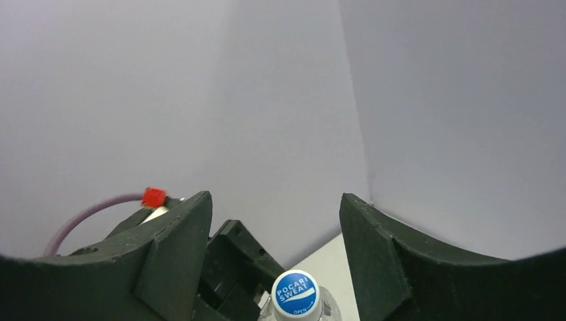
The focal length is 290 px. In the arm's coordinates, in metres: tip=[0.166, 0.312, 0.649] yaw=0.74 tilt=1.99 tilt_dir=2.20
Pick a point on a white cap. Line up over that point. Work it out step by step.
White cap: at (296, 291)
Where the gripper would land: (301, 283)
Gap right in the picture ≈ -0.004 m
Gap up in the picture ≈ -0.003 m
Picture right, in the arm's axes = (cos(yaw), sin(yaw)) = (cos(0.74), sin(0.74)) = (0.738, 0.674)
Picture up, in the arm's axes = (-sin(yaw), cos(yaw)) = (-0.674, 0.738)
Move = gap right · picture right + gap up · picture up = -0.004 · (0.738, 0.674) + (-0.003) · (-0.674, 0.738) = (-0.001, -0.005) m
New position = tip + move = (0.166, 0.312) + (-0.001, -0.005) = (0.165, 0.307) m
Distance to move = √((-0.001)² + (-0.005)²) = 0.005 m
Lined up to begin with (within 0.02 m)? 0.005 < 0.02, so yes
